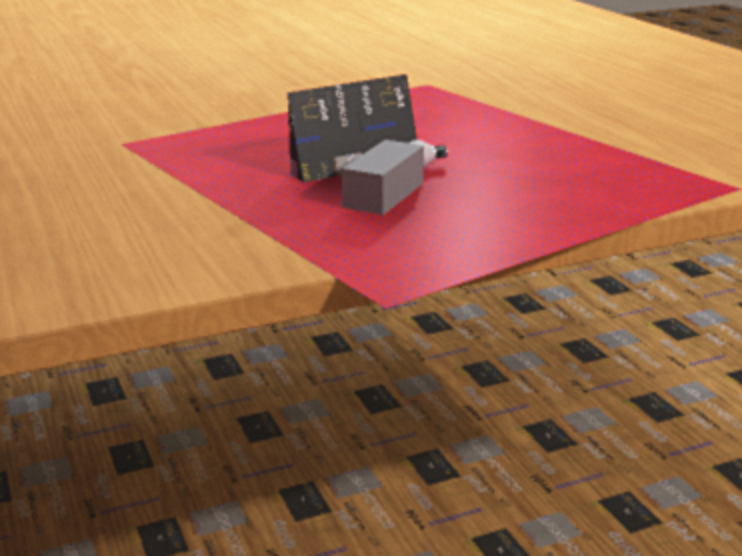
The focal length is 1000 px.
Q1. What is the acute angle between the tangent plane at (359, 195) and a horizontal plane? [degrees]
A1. about 90°

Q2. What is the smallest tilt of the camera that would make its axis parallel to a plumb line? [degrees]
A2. about 65°

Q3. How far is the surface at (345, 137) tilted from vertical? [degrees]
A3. about 19°

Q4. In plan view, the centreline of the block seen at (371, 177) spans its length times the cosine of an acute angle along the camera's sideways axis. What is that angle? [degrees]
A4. about 64°

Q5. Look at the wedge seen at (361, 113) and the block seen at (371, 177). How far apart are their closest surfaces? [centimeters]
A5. about 2.8 cm

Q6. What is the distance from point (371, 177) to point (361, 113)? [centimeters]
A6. about 13.6 cm

